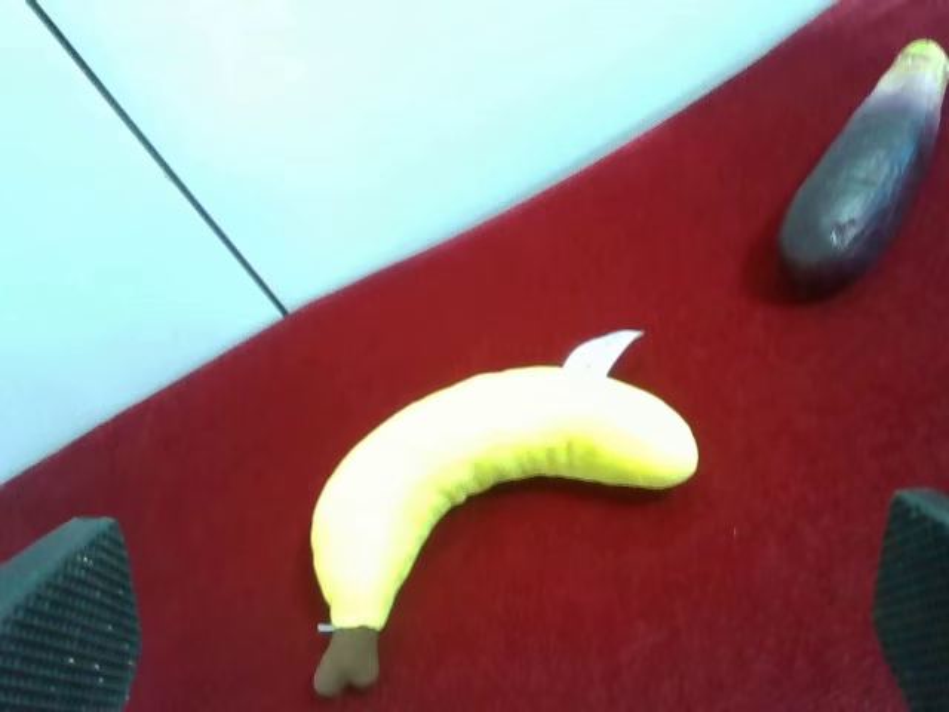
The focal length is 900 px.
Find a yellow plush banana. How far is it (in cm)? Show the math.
Position in the image: (490, 445)
Edges: (320, 589), (634, 387)
Apparent span = √((634 − 320)² + (589 − 387)²) = 373 px
Actual span ≈ 15.4 cm
Distance from the camera = focal length × actual span / apparent span = 900 × 15.4 / 373 = 37.2 cm
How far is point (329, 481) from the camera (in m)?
0.397
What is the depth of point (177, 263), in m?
0.475
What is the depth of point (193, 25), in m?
0.402
